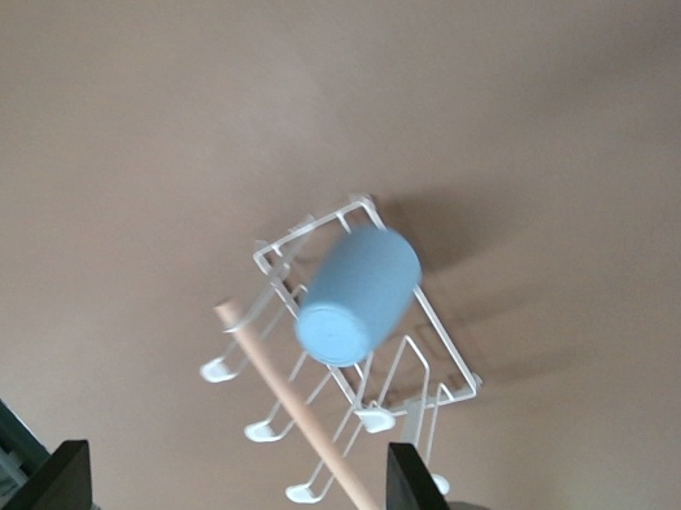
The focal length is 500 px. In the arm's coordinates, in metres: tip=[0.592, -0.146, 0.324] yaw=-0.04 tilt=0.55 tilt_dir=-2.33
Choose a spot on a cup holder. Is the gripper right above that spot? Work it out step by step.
Cup holder: at (363, 375)
Where the gripper would land: (400, 182)
Offset right in the image ≈ -0.017 m
Offset up in the image ≈ -0.211 m
Image right, in the arm's axes = (cos(yaw), sin(yaw)) = (cos(-0.04), sin(-0.04)) = (0.999, -0.040)
Image up, in the arm's axes = (-sin(yaw), cos(yaw)) = (0.040, 0.999)
Move = offset right × image right + offset up × image up = -0.017 × (0.999, -0.040) + (-0.211) × (0.040, 0.999) = (-0.025, -0.210) m
Target = tip + move = (0.592, -0.146) + (-0.025, -0.210) = (0.567, -0.356) m
Distance to move = √((-0.025)² + (-0.210)²) = 0.211 m
Lined up (within 0.02 m)? 0.211 ≥ 0.02, so no
